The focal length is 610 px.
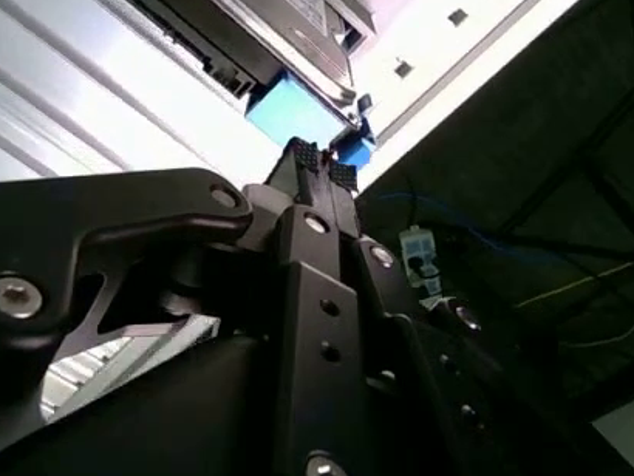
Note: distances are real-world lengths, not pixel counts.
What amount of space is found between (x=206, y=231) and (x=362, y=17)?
0.738ft

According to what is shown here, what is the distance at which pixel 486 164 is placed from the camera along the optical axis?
1304mm

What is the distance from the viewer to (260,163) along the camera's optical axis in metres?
0.383

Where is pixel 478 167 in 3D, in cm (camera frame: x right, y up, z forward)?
(33.7, 14.8, 130.8)

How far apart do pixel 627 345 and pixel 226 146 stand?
153.4 cm

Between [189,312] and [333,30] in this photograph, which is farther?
[333,30]

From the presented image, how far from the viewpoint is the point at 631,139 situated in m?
1.270

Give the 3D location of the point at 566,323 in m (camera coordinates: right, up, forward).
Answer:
(0.616, -0.212, 1.568)

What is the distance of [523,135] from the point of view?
126.8 centimetres

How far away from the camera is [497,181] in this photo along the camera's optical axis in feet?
4.351

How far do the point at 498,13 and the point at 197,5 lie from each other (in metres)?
0.213

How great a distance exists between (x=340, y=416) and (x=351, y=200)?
0.267ft

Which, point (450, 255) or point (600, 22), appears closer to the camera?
point (600, 22)

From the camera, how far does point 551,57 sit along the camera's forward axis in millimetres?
1182

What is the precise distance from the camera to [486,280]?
148.0 centimetres

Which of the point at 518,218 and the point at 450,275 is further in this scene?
the point at 450,275

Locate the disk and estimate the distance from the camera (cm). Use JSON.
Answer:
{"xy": [180, 8], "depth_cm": 18.0}

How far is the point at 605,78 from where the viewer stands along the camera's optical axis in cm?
120.4
